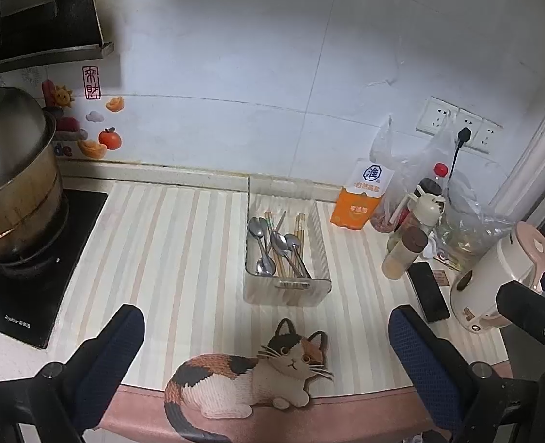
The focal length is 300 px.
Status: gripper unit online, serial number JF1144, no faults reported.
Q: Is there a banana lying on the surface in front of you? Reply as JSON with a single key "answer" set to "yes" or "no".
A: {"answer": "no"}
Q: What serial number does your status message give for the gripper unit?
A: JF1144
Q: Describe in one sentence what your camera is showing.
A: A kitchen counter with a striped surface holds a clear container of spoons and other utensils, with a large pot on a black cooktop at the left, bottles and an orange packet at the right, and a cat picture along the front edge.
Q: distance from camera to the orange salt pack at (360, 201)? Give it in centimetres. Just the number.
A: 66.5
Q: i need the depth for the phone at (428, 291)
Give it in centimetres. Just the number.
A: 61.3
